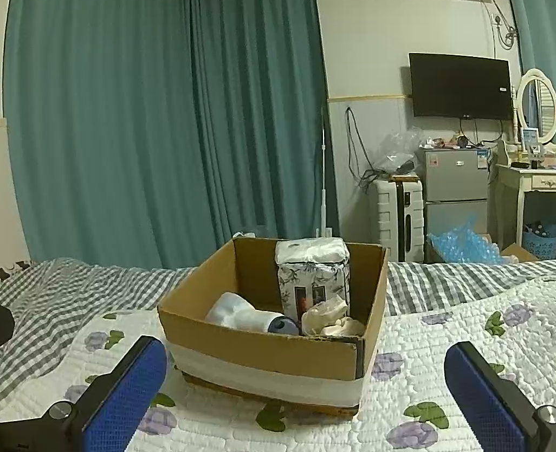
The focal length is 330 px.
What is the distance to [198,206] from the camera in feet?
7.30

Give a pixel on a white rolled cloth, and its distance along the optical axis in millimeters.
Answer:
(241, 316), 353 millimeters

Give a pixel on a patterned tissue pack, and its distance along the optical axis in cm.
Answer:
[313, 275], 38.1 cm

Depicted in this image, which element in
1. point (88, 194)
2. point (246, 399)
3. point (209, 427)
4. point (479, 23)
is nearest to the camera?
point (209, 427)

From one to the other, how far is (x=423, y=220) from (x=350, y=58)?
3.817 ft

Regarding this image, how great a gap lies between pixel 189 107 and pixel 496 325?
7.202 feet

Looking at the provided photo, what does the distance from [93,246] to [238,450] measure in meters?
1.24

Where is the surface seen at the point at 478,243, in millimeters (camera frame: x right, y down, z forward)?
(949, 75, 1383)

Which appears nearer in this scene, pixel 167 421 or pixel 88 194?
pixel 167 421

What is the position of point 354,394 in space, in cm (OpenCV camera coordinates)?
(7.0, 15.8, 28.1)

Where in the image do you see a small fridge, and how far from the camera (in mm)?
[457,185], 1685 mm

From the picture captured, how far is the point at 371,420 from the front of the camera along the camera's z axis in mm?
287

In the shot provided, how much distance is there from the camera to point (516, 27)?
1.62m

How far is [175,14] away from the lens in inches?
74.05

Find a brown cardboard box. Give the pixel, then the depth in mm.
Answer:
[253, 351], 293 mm

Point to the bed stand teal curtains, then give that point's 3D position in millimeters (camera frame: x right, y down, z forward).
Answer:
(172, 107), at (-664, -737, 1914)

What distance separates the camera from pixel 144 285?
25.06 inches

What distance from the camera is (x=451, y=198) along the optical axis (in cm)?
170.5

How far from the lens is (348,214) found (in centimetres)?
223.9

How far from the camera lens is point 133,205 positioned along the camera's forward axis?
1543 mm

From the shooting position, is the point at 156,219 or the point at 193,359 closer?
the point at 193,359

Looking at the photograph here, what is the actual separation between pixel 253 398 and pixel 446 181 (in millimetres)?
1721

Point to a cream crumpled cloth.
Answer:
(331, 316)
